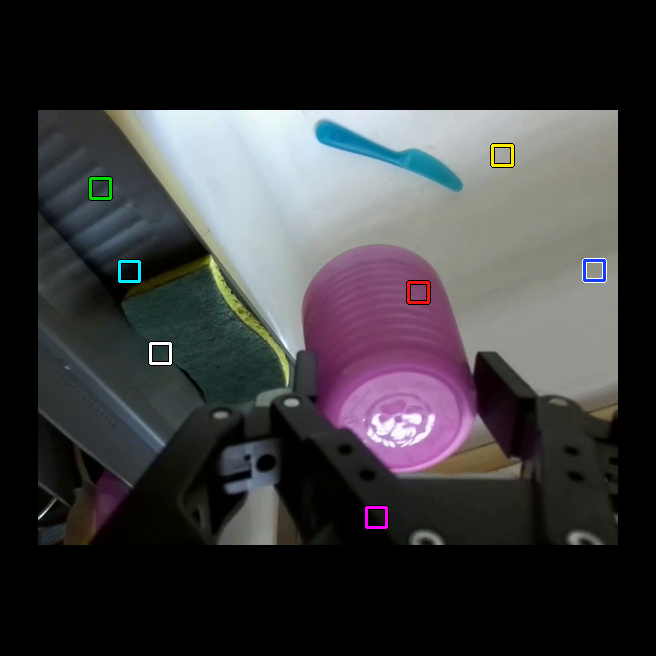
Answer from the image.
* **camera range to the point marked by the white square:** 12in.
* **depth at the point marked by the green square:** 11in.
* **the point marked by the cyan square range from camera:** 12in.
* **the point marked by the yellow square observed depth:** 19in.
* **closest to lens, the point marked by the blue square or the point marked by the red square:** The point marked by the red square.
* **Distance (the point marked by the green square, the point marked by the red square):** 9in.
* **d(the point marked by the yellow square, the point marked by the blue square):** 8in.
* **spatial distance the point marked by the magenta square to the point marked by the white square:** 11in.
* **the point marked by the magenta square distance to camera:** 3in.
